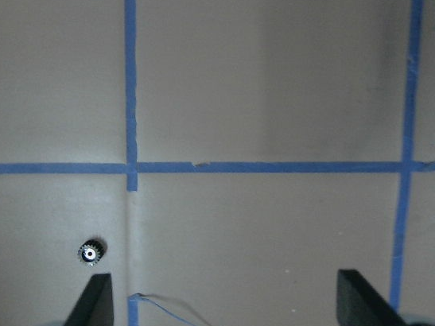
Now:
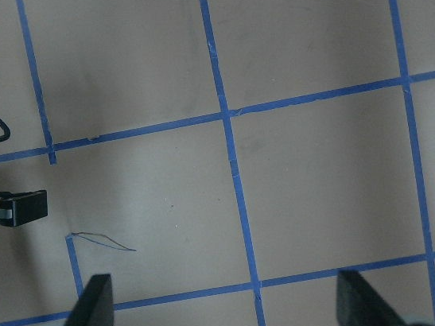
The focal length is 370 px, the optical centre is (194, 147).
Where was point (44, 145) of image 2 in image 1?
[124, 162]
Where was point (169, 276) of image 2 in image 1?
out of view
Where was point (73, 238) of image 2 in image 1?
[139, 301]
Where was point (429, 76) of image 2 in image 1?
out of view
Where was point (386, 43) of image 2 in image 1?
out of view
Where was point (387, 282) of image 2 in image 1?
out of view
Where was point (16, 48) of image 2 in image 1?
[108, 5]
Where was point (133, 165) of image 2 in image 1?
[250, 215]
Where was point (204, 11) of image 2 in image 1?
[412, 7]
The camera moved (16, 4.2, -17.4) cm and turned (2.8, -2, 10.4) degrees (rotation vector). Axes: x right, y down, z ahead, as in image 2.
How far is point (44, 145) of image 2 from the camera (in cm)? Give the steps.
Same point in image 1: (124, 162)
Lens distortion: small
With the camera's turn undone = (124, 162) rotated by (-2.8, 2, -10.4) degrees = (142, 191)
Parallax in x = 142 - 44 = 98 px
Pixels from centre = 142 - 194 = -52 px
Depth = (focal length × move right - pixels from centre × move ahead) / parallax = (370 × 16 - (-52) × (-17.4)) / 98 = (5920 - 904.8) / 98 = 5015.2 / 98 = 51.2 cm
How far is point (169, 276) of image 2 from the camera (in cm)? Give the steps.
Same point in image 1: out of view, so can't triangulate
Estimated depth ≈ 52.0 cm
